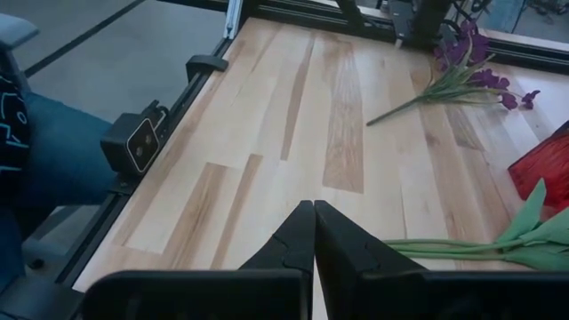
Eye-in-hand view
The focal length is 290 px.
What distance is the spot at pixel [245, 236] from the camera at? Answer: About 0.267m.
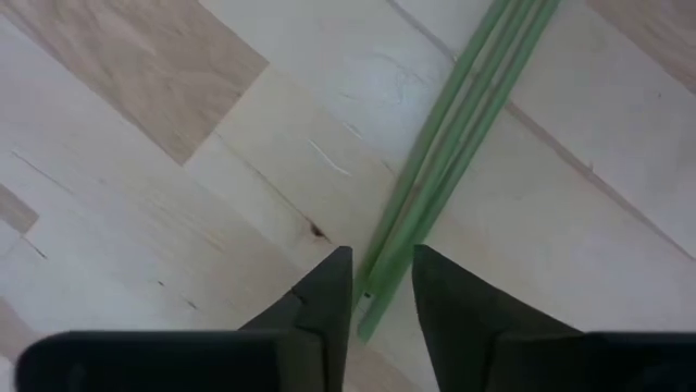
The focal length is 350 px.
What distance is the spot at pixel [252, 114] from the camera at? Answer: About 0.120m.
